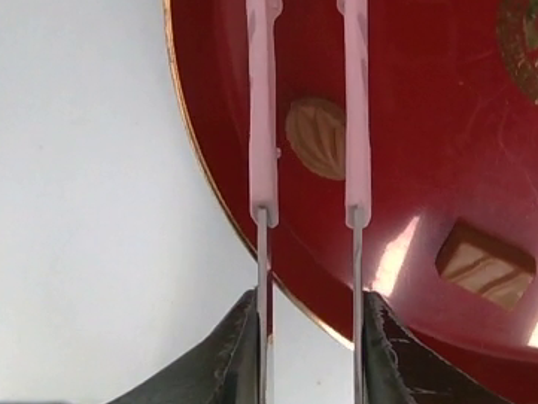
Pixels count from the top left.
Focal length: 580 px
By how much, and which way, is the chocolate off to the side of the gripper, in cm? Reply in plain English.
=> For the chocolate: 6.4 centimetres to the right.
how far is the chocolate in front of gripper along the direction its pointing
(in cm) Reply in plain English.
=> Roughly 5.1 centimetres.
